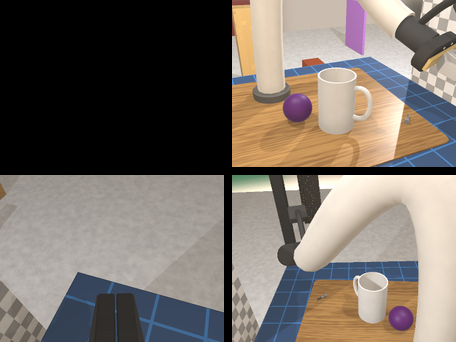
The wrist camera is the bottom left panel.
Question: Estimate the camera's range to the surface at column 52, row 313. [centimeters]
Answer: 125.8 cm

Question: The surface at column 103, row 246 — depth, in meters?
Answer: 1.557 m

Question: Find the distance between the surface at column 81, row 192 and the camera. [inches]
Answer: 77.4 in

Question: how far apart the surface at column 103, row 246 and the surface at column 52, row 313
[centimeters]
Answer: 59.5 cm

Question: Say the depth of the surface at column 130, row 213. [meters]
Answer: 1.759 m

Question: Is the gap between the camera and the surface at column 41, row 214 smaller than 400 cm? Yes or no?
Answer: Yes

